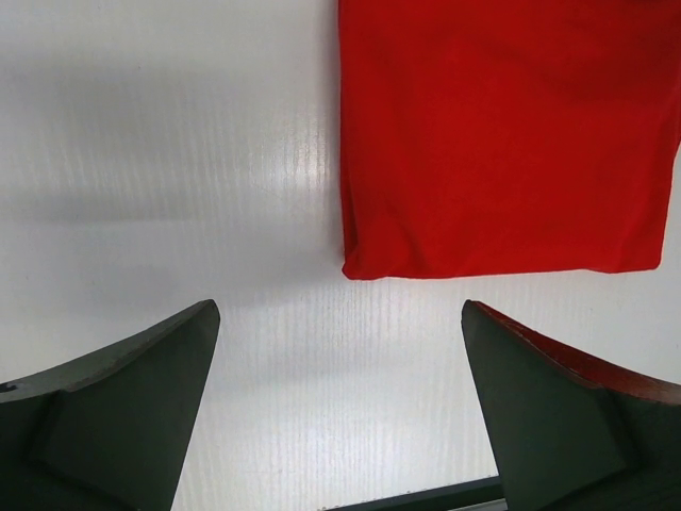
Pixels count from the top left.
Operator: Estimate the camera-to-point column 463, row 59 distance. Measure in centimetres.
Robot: Roughly 17.9cm.
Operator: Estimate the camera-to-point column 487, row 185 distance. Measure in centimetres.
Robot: Roughly 19.7cm.
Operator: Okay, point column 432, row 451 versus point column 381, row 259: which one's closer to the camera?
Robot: Point column 381, row 259.
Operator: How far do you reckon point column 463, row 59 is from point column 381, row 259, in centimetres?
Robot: Roughly 9.4cm.
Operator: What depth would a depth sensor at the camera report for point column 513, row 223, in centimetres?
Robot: Roughly 20.6cm.
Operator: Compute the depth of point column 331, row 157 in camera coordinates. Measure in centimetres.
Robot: Roughly 18.8cm.
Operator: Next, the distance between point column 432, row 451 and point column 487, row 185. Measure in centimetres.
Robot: Roughly 15.5cm.
